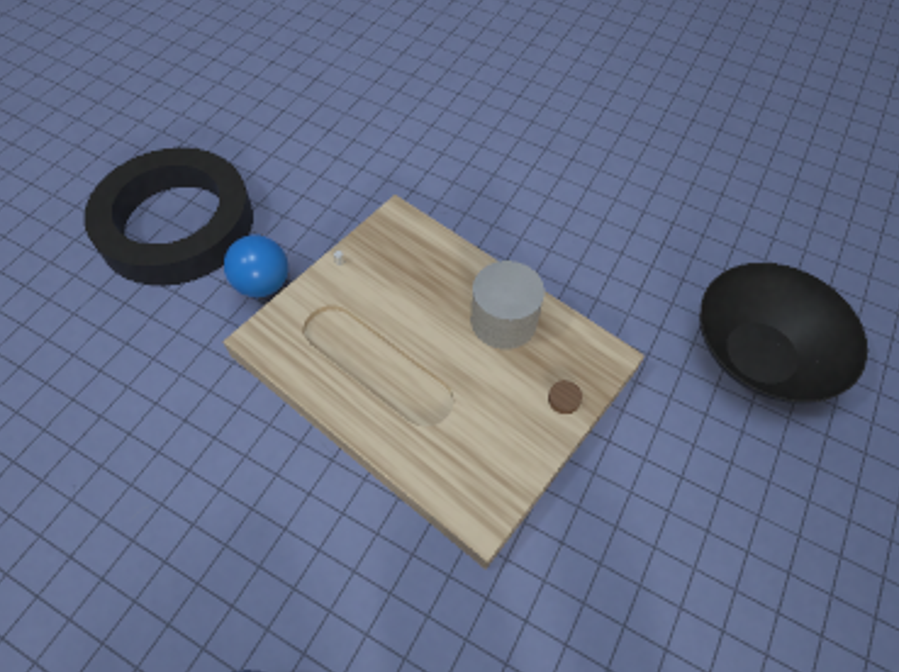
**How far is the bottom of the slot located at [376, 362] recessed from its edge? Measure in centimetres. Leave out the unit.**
0.6

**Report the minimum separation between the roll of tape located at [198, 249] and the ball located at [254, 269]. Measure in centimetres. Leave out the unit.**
1.3

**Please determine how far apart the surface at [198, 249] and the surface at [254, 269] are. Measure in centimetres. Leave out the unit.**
5.4

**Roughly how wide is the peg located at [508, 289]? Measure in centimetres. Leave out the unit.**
4.4

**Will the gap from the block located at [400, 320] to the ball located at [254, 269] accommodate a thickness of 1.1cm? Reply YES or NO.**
NO

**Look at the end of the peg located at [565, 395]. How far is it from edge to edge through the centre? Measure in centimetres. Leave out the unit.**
2.0

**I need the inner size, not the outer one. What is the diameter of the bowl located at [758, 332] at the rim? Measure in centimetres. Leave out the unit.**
10.2

